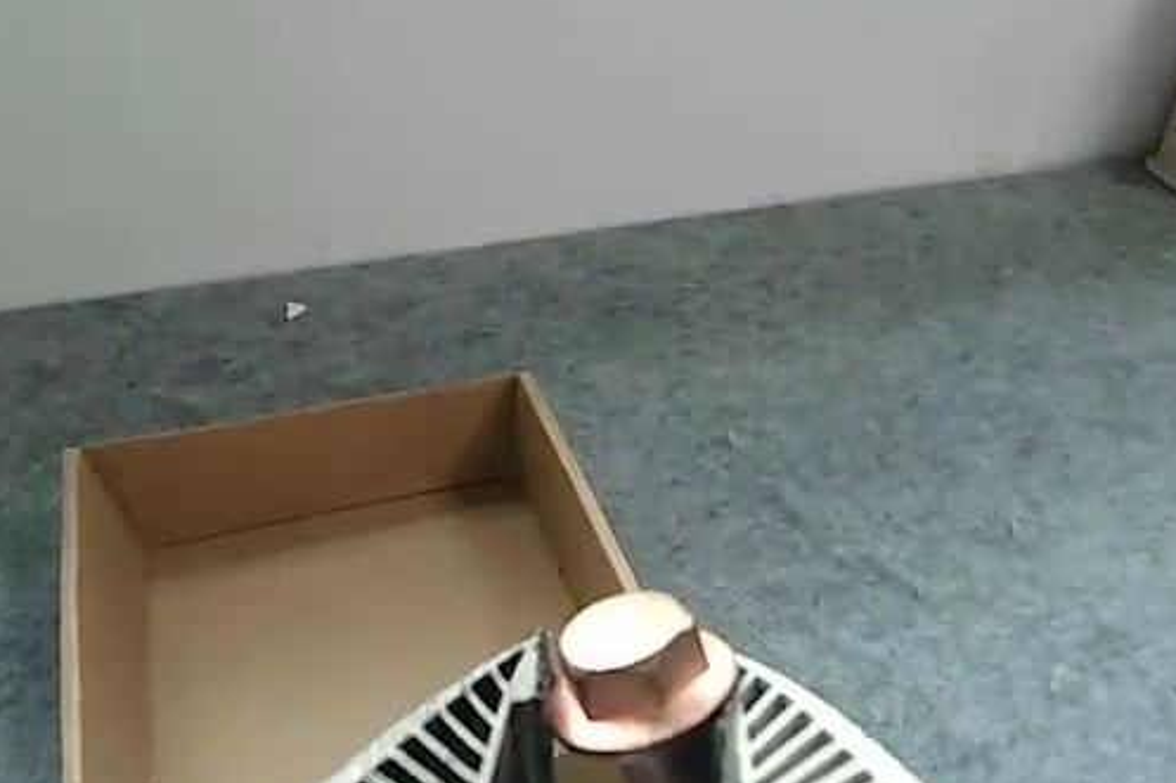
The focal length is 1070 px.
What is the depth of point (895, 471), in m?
0.427
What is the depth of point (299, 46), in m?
0.420
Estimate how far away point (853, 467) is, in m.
0.427
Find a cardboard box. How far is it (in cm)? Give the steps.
Location: (280, 580)
Opposite edges: (65, 730), (533, 384)
Span in pixels = sqrt((533 - 65)**2 + (730 - 384)**2) = 582 px
Physical span ~ 17.8 cm
Depth = focal length * physical span / span in pixels = 1070 * 17.8 / 582 = 32.7 cm
